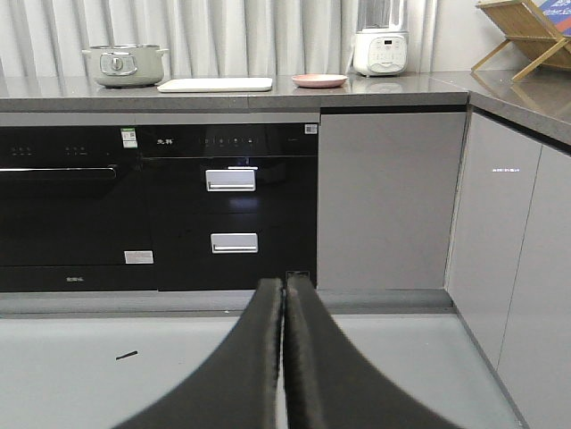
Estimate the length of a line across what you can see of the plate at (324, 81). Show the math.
Actual size ≈ 17.4 cm
Edges: (293, 81), (344, 81)
Size in the image = 344 - 293 = 51 px
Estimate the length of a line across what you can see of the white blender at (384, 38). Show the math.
Actual size ≈ 20.0 cm
Edges: (355, 38), (407, 38)
Size in the image = 407 - 355 = 52 px
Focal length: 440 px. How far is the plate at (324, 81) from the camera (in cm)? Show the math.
Distance from the camera = focal length * actual size / size in the image = 440 * 17.4 / 51 = 150.1 cm
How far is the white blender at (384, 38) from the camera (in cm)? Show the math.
Distance from the camera = focal length * actual size / size in the image = 440 * 20.0 / 52 = 169.2 cm
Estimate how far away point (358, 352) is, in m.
0.082
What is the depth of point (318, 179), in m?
1.474
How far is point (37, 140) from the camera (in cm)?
142.9
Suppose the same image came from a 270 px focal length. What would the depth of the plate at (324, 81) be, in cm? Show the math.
Distance from the camera = focal length * actual size / size in the image = 270 * 17.4 / 51 = 92.1 cm
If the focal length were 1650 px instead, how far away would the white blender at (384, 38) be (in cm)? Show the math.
Distance from the camera = focal length * actual size / size in the image = 1650 * 20.0 / 52 = 634.6 cm
